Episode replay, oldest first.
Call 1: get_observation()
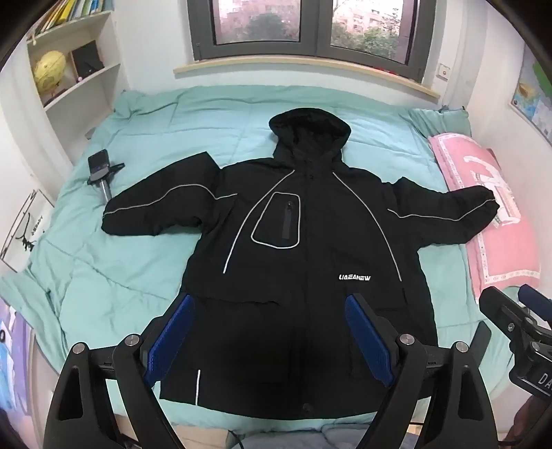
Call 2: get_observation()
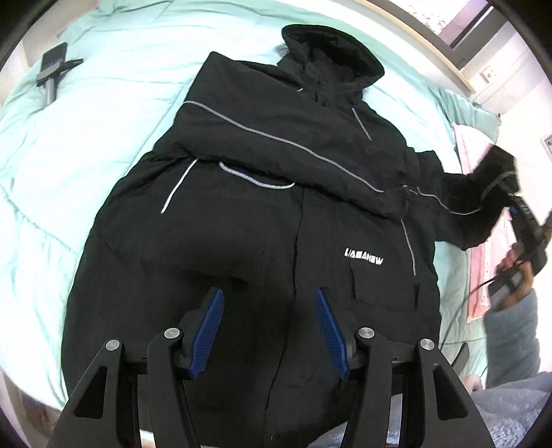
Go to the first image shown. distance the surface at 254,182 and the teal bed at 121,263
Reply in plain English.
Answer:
40.6 centimetres
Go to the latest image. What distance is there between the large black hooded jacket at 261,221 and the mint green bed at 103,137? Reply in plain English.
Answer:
Roughly 28.6 centimetres in a straight line.
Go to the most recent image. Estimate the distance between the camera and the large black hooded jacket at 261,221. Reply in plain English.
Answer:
That's 24.5 centimetres.
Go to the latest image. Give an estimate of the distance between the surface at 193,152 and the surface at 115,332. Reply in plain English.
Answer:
Straight line: 23.0 centimetres.
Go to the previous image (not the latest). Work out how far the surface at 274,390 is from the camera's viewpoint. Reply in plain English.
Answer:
Close to 28.1 centimetres.
